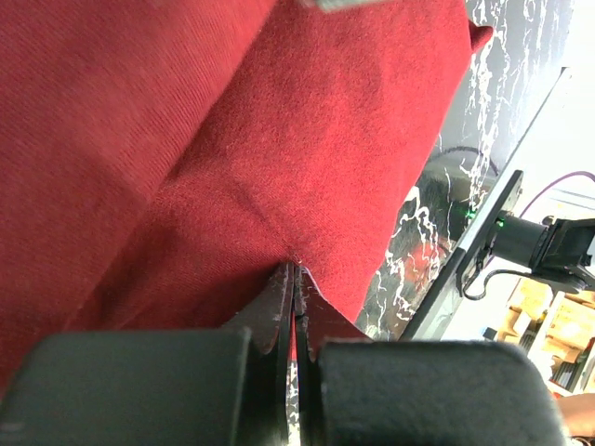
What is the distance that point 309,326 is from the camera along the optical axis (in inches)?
3.28

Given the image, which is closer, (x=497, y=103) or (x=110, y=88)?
(x=110, y=88)

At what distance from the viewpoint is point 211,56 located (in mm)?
93

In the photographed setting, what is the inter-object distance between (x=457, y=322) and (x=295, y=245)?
539 millimetres

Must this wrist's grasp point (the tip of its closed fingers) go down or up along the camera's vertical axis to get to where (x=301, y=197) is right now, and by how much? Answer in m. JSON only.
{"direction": "up", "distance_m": 0.030}

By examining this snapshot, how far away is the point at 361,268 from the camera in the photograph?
17.9 centimetres

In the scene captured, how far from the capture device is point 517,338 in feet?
10.76

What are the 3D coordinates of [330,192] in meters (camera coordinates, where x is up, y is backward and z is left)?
(0.014, -0.148, -0.013)

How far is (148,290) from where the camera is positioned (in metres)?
0.11

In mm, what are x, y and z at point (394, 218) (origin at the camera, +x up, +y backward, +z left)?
(4, -193, -51)

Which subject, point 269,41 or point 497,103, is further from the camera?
point 497,103

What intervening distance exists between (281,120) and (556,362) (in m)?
3.97

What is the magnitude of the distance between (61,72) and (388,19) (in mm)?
122

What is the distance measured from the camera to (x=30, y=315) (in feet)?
0.27

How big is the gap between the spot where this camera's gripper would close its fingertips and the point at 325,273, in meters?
0.02

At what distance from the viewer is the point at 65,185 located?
7.9 cm

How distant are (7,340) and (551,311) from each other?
13.297 feet

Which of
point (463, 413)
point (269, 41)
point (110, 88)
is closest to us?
point (463, 413)

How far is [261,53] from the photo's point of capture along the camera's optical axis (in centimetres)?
11.1

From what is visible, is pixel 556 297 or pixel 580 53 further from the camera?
pixel 556 297

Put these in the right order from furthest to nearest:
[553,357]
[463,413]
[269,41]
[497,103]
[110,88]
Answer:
[553,357], [497,103], [269,41], [110,88], [463,413]

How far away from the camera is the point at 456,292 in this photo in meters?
0.51

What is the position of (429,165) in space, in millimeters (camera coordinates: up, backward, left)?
(50, -300, -109)

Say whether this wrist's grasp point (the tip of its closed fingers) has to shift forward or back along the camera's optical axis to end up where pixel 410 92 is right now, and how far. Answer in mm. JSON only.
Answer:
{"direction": "forward", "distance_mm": 20}

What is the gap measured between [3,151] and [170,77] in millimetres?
38

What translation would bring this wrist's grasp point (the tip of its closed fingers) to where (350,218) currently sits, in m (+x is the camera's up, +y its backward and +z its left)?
(0.023, -0.013, -0.025)

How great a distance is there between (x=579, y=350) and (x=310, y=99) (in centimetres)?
398.3
